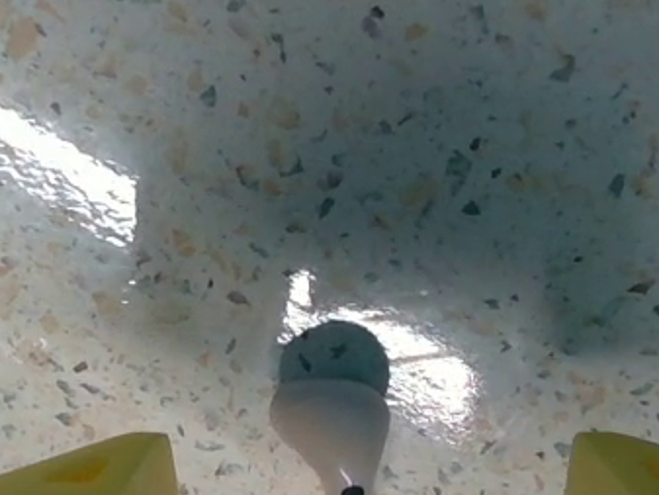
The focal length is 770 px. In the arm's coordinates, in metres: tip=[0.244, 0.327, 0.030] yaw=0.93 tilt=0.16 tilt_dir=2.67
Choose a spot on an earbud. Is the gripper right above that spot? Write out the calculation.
Earbud: at (331, 429)
Going straight down, the gripper lands at: (371, 418)
Error right in the image ≈ -0.005 m
Error up in the image ≈ -0.001 m
Image right, in the arm's axes = (cos(yaw), sin(yaw)) = (cos(0.93), sin(0.93)) = (0.598, 0.802)
Image up, in the arm's axes = (-sin(yaw), cos(yaw)) = (-0.802, 0.598)
Move = error right * image right + error up * image up = -0.005 * (0.598, 0.802) + (-0.001) * (-0.802, 0.598) = (-0.002, -0.005) m
Goal = tip + move = (0.244, 0.327) + (-0.002, -0.005) = (0.242, 0.322) m
Length of the move = sqrt((-0.002)^2 + (-0.005)^2) = 0.005 m
Lined up (within 0.02 m)? 0.005 < 0.02, so yes
